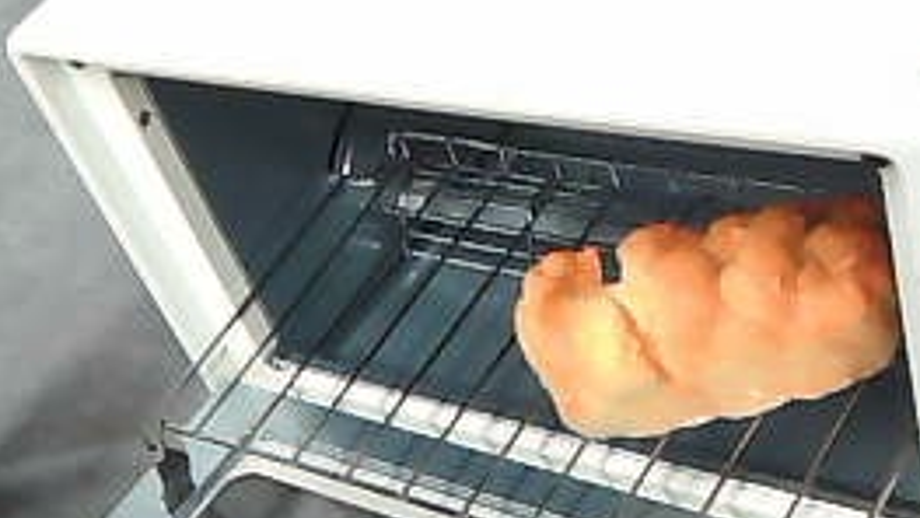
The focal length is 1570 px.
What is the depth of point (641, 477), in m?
0.498
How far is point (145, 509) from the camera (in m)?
0.590
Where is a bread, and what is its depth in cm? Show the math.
Pixel: (764, 313)
Edges: (690, 230), (731, 415)
Apparent span = √((731 - 690)² + (415 - 230)²) = 189 px
Real span ≈ 5.4 cm
Depth = focal length · real span / apparent span = 1570 · 5.4 / 189 = 44.9 cm
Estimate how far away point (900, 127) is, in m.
0.333
